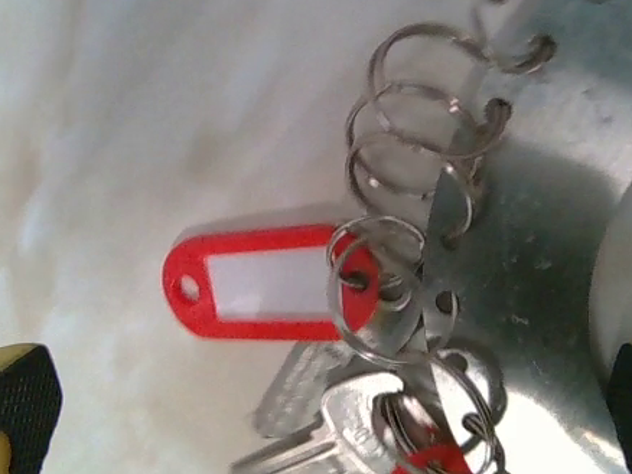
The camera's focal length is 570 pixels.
1. If the photo were read like a map with north at the top, which of the keys at pixel 302,440 or the red tag at pixel 253,284 would be further south?
the keys
2. Suppose the picture is drawn on a screen starting at its top row. Which shows up first, the keys at pixel 302,440 or the red tag at pixel 253,284?
the red tag
